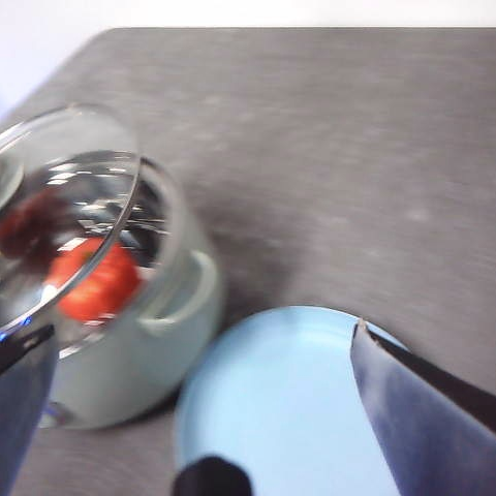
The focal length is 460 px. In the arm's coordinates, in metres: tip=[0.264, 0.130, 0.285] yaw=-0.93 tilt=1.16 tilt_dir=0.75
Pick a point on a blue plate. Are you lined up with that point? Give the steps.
Blue plate: pixel (270, 403)
Where the gripper would land if lowered vertically: below the image
Gap right in the image ≈ -0.011 m
Gap up in the image ≈ 0.108 m
Image right, in the arm's axes = (cos(yaw), sin(yaw)) = (cos(-0.93), sin(-0.93)) = (0.598, -0.802)
Image up, in the arm's axes = (-sin(yaw), cos(yaw)) = (0.802, 0.598)
Move = gap right × image right + gap up × image up = -0.011 × (0.598, -0.802) + 0.108 × (0.802, 0.598) = (0.080, 0.073) m
New position = tip + move = (0.264, 0.130) + (0.080, 0.073) = (0.344, 0.203) m
Length of the move = √(0.080² + 0.073²) = 0.108 m
Lined up (within 0.02 m)? 0.108 ≥ 0.02, so no
